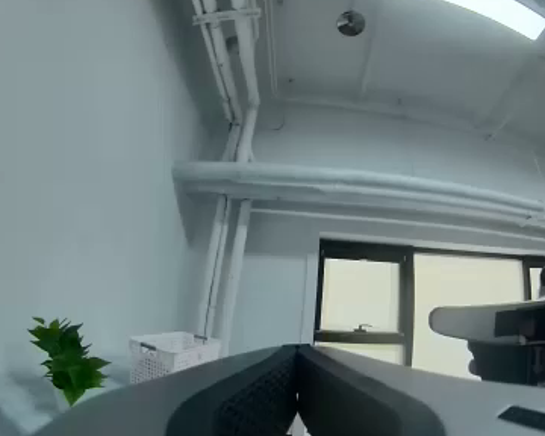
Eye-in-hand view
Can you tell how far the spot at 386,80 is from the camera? Close to 2.04 meters.
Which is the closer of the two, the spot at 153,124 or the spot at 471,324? The closer one is the spot at 471,324.
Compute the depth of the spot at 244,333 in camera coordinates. I'd say 1.73 meters.
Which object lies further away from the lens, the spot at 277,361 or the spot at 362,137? The spot at 362,137, I'd say.
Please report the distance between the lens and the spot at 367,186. About 1.53 meters.
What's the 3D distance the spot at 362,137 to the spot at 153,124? My estimate is 1.83 meters.
